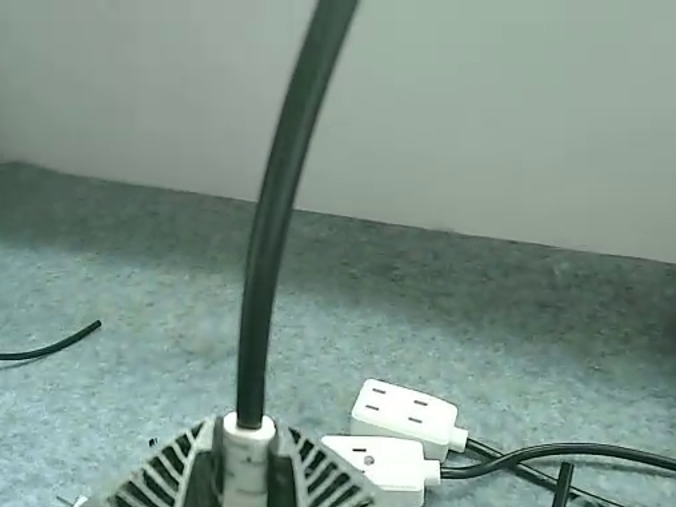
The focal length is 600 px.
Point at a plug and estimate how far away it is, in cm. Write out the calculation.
Position in the image: (387, 410)
Edges: (355, 403), (466, 438)
Size in the image = sqrt((466 - 355)^2 + (438 - 403)^2) = 116 px
Actual size: about 5.5 cm
Depth = focal length * actual size / size in the image = 600 * 5.5 / 116 = 28.4 cm
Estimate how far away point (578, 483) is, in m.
0.277
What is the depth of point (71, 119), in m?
0.591
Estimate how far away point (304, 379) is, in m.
0.353
